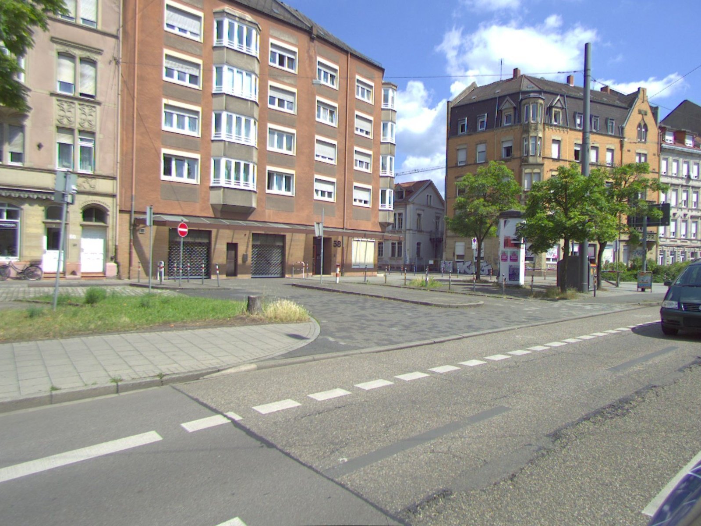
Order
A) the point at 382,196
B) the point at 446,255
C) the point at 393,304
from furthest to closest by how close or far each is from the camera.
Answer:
1. the point at 446,255
2. the point at 382,196
3. the point at 393,304

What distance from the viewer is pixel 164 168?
2760 cm

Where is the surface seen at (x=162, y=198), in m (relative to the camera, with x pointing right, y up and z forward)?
(-10.44, 3.44, 24.21)

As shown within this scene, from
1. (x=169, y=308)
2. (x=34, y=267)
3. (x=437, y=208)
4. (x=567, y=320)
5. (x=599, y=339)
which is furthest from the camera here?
(x=437, y=208)

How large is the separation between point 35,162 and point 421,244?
138 feet

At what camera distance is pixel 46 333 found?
7363mm

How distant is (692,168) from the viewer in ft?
168

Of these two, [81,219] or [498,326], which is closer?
[498,326]

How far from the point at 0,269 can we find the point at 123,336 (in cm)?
1763

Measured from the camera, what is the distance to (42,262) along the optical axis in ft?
69.5

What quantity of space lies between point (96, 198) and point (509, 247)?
2175 cm

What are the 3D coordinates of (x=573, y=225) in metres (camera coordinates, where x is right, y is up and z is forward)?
(9.38, 1.50, 18.20)

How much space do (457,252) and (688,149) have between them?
29.7 m

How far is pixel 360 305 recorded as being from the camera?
14497mm

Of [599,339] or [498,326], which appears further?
[498,326]

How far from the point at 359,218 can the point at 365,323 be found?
78.3 feet

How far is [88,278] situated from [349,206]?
1792 cm

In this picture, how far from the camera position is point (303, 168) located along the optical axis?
29837mm

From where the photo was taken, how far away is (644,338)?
904 cm

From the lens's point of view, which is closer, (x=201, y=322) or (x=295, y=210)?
(x=201, y=322)

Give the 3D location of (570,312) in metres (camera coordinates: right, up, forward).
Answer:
(7.20, -1.55, 14.23)

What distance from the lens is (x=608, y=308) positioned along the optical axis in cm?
1560

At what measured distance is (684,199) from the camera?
167 ft
